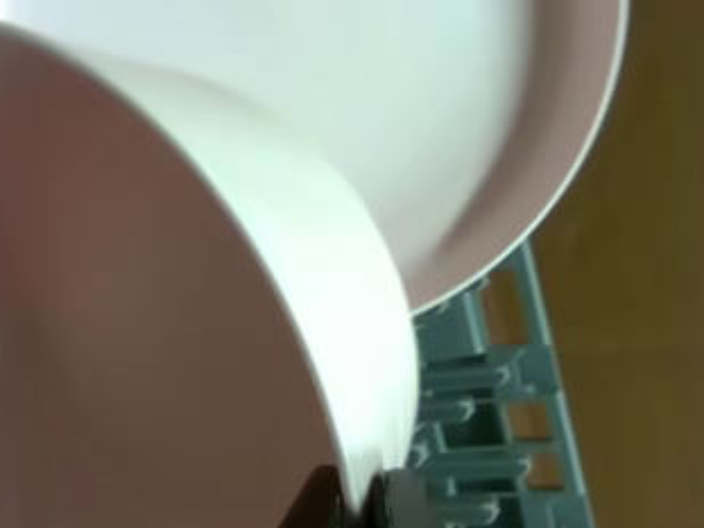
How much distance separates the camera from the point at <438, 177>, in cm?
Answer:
20.8
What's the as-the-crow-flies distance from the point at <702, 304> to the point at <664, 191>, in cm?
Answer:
9.0
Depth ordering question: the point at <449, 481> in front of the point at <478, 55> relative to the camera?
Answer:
Nope
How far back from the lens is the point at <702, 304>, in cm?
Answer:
54.7
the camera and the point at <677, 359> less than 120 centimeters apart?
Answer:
Yep
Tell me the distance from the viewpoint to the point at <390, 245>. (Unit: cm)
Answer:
20.9
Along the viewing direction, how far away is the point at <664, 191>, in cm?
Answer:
54.1
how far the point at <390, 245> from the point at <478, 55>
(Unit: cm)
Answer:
5.9
